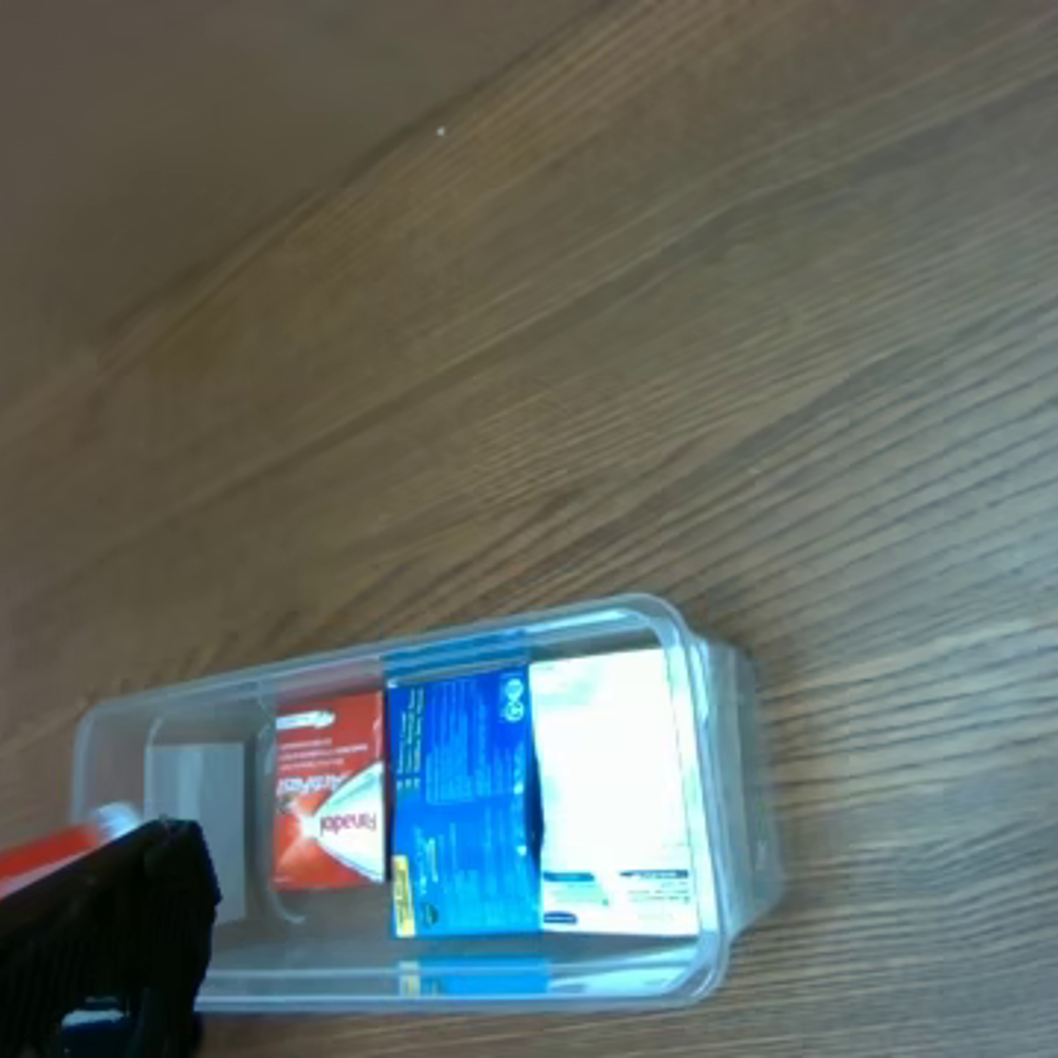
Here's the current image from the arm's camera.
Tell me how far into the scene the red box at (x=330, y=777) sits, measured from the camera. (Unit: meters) roughly 0.459 m
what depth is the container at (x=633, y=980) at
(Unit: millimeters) roughly 344 mm
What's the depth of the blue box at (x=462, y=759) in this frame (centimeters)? roughly 42.2 cm
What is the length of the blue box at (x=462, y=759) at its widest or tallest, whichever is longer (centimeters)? roughly 11.0 cm
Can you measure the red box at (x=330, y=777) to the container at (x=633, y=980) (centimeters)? roughly 19.2 cm
